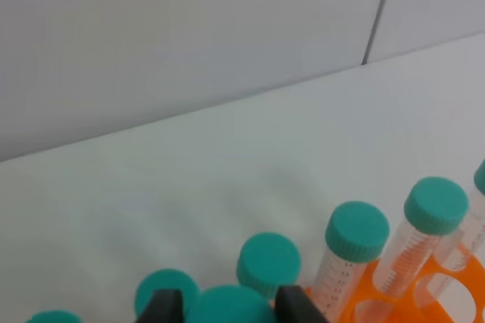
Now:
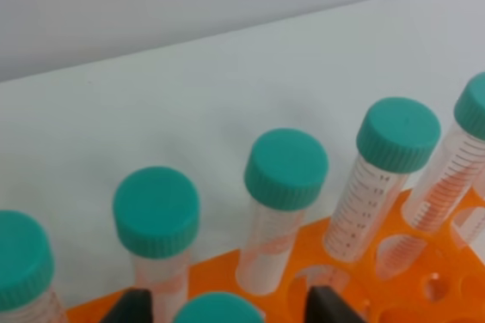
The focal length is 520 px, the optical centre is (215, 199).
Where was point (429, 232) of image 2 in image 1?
[396, 295]
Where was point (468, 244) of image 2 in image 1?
[435, 298]
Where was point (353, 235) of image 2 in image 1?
[328, 305]
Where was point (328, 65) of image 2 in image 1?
[314, 131]
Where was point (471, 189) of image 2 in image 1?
[431, 256]
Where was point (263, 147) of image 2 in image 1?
[250, 250]
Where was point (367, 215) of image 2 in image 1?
[338, 290]
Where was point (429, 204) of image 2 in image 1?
[395, 272]
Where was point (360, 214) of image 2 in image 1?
[333, 289]
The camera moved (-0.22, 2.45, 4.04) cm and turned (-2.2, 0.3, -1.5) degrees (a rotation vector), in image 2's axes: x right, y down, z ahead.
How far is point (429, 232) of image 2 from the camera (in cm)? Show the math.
In image 1: (396, 295)
Lens distortion: small
Corrected for the turn = (396, 295) rotated by (2.2, -0.3, 1.5) degrees = (390, 279)
Disparity in y = 279 - 232 = 47 px
Pixels from centre = 279 - 199 = 80 px
Depth = (focal length · move down - pixels from centre · move ahead) / disparity = (520 · 2.45 - 80 · 4.04) / 47 = (1274 - 323.2) / 47 = 950.8 / 47 = 20.2 cm
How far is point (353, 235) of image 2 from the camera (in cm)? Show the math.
In image 1: (328, 305)
Lens distortion: small
Corrected for the turn = (328, 305) rotated by (2.2, -0.3, 1.5) degrees = (322, 287)
Disparity in y = 287 - 235 = 52 px
Pixels from centre = 287 - 199 = 88 px
Depth = (focal length · move down - pixels from centre · move ahead) / disparity = (520 · 2.45 - 88 · 4.04) / 52 = (1274 - 355.52) / 52 = 918.48 / 52 = 17.7 cm
